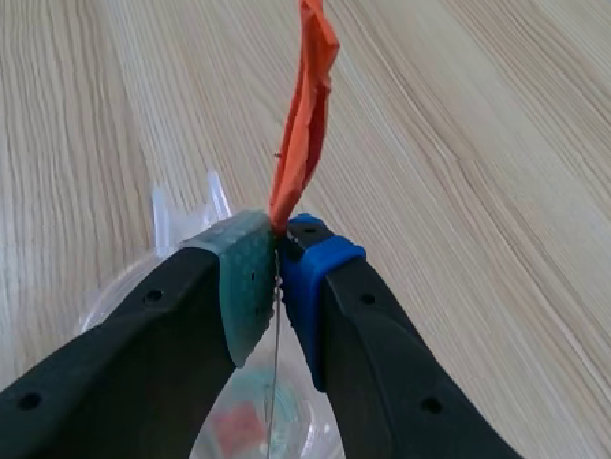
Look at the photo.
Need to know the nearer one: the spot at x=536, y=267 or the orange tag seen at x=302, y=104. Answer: The orange tag seen at x=302, y=104 is nearer the lens.
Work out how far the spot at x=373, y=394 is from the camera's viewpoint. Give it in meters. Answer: Its depth is about 0.071 m.
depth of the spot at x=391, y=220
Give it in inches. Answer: About 12.3 in.
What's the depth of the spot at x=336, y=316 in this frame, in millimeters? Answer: 90 mm or so.
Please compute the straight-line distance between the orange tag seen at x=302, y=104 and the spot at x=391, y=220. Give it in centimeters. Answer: Best guess: 21.1 cm.
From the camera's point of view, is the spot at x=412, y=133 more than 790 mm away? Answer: no
